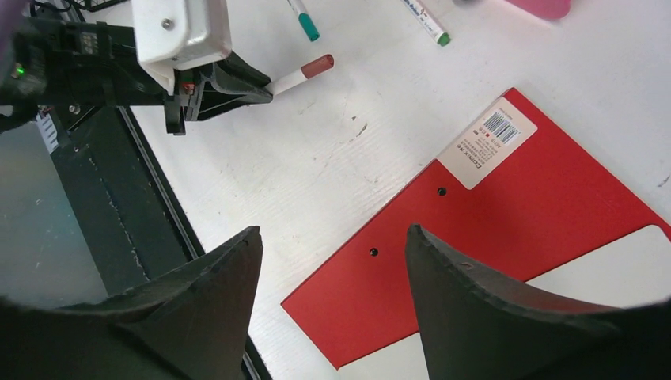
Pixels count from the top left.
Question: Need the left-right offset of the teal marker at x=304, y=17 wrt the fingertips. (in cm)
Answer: left by 3.4

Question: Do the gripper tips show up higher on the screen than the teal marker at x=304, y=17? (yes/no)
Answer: no

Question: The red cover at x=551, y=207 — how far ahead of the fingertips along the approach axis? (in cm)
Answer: 9.7

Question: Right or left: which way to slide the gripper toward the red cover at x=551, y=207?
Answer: right

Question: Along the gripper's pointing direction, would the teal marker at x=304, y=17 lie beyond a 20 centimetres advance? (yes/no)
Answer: yes

